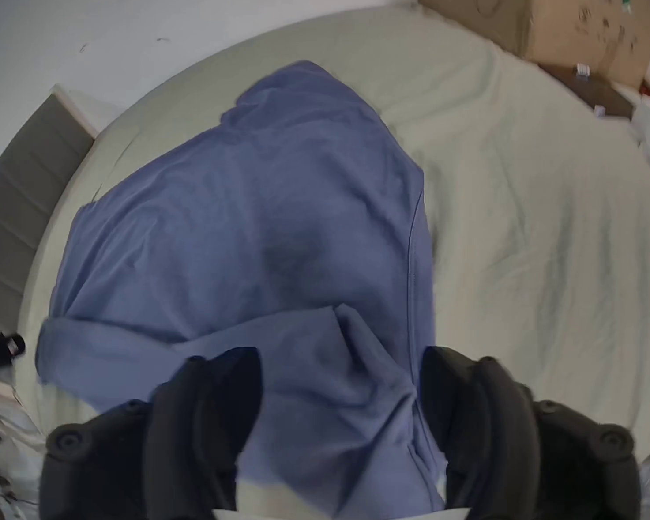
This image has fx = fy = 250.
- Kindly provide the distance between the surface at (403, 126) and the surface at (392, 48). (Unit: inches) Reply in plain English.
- Straight-line distance, the surface at (403, 126) to the surface at (392, 48): 10.2 in.
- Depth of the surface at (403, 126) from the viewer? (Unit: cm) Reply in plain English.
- Measured from the camera, the surface at (403, 126) is 23.3 cm away.
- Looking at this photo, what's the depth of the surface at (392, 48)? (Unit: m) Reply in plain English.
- The camera is separated from the surface at (392, 48) by 0.331 m.
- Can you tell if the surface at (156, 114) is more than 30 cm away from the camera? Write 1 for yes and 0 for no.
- 1
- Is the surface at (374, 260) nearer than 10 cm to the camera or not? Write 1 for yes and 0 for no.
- 0
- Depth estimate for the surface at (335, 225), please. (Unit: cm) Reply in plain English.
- Measured from the camera, the surface at (335, 225) is 20.4 cm away.
